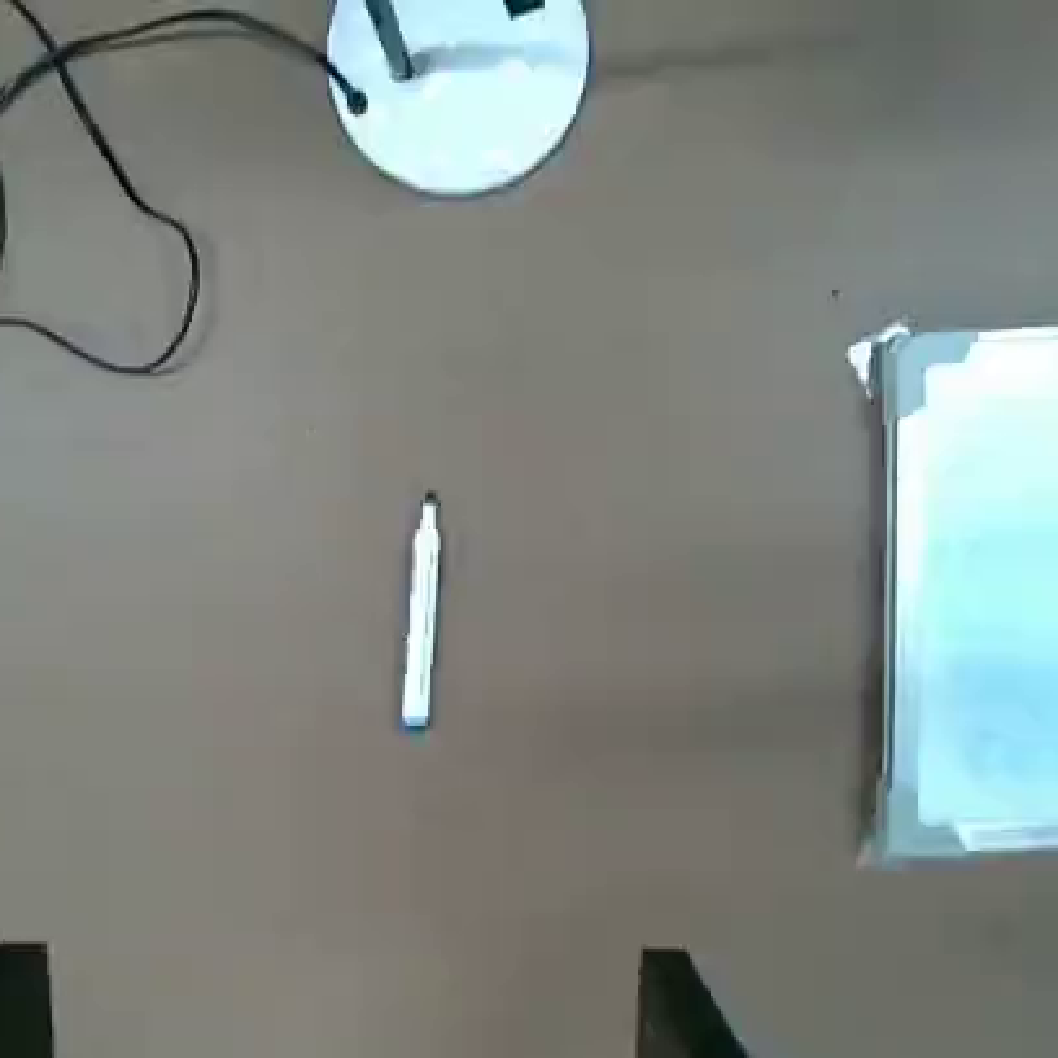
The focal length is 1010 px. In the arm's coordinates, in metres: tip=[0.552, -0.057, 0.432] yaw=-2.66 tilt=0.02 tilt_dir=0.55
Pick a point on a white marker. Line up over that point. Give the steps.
White marker: pixel (426, 545)
Spot straight below the gripper: (416, 630)
Error right in the image ≈ 0.006 m
Error up in the image ≈ 0.048 m
Image right, in the arm's axes = (cos(yaw), sin(yaw)) = (cos(-2.66), sin(-2.66)) = (-0.886, -0.463)
Image up, in the arm's axes = (-sin(yaw), cos(yaw)) = (0.463, -0.886)
Move = error right × image right + error up × image up = 0.006 × (-0.886, -0.463) + 0.048 × (0.463, -0.886) = (0.017, -0.045) m
New position = tip + move = (0.552, -0.057) + (0.017, -0.045) = (0.569, -0.102) m
Length of the move = √(0.017² + (-0.045)²) = 0.048 m
Already lined up (within 0.02 m)? 0.048 ≥ 0.02, so no
